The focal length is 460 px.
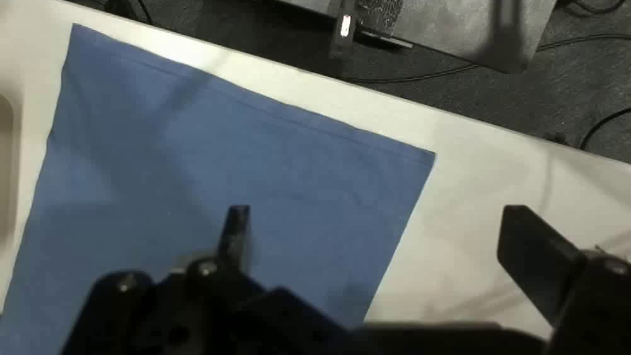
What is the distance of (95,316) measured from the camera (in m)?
0.095

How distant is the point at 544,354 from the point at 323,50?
1.224 m

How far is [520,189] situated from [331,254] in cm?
23.1

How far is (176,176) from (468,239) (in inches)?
14.18

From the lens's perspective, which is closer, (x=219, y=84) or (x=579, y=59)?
(x=219, y=84)

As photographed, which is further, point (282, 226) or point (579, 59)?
point (579, 59)

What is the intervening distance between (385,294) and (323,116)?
23.1 centimetres

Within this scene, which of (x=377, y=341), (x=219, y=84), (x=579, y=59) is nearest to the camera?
(x=377, y=341)

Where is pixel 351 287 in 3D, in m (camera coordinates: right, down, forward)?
(0.043, 0.136, 0.579)

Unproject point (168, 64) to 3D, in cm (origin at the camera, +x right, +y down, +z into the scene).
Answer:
(-17.6, -13.5, 54.0)

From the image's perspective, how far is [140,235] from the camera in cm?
57.7

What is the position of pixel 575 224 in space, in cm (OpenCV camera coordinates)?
(29.7, 5.4, 55.6)

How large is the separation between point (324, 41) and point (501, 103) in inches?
19.39

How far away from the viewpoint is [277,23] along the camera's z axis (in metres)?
1.237

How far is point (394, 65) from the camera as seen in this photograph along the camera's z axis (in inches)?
48.88

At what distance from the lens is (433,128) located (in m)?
0.543

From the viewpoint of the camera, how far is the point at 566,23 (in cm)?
119.6

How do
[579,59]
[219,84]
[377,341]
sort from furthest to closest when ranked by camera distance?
[579,59] → [219,84] → [377,341]

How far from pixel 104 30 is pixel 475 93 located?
0.978 meters

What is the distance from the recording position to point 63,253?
1.928ft

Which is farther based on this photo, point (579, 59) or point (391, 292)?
point (579, 59)

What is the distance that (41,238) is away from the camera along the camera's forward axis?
0.585 meters

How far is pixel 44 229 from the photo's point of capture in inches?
22.85
